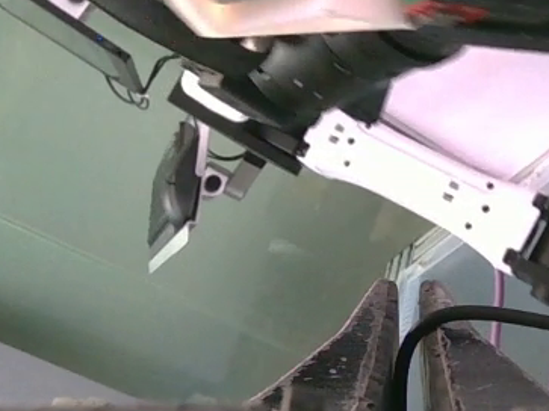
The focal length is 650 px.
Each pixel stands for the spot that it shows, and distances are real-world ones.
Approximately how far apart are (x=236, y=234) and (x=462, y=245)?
77.6cm

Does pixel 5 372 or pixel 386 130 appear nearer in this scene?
pixel 386 130

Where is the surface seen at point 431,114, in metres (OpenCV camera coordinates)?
(0.197, -0.115, 0.797)

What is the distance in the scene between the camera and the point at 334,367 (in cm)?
9.3

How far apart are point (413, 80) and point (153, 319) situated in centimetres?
125.7

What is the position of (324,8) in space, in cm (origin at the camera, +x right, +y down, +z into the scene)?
(1.1, -4.2, 14.1)

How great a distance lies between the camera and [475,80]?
0.749 m

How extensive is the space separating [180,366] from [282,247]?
588 millimetres

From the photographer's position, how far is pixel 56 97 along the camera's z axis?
1478mm

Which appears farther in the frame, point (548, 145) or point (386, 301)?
point (548, 145)

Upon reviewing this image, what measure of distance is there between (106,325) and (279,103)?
173.2cm

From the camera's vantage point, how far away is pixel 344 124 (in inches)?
21.24

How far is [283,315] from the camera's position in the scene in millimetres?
1723

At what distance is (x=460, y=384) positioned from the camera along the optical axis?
79mm

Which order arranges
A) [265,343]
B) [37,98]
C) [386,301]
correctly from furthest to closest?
[265,343]
[37,98]
[386,301]

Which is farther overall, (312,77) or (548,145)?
(548,145)

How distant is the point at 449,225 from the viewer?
47.8 cm

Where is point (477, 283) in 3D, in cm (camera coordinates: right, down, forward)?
(25.7, 9.9, 79.8)

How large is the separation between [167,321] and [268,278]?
0.347m

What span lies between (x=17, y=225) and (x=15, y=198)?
86 mm

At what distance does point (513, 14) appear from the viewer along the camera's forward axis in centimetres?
15.2

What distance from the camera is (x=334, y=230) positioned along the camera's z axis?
1513 mm

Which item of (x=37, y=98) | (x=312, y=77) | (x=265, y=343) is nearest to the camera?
(x=312, y=77)
